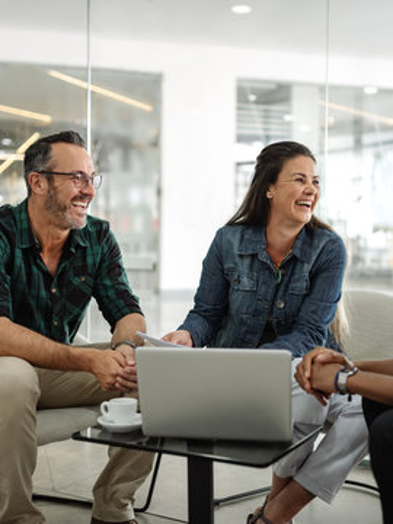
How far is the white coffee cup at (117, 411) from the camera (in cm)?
170.6
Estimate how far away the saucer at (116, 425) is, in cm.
166.2
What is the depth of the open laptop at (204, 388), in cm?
148.1
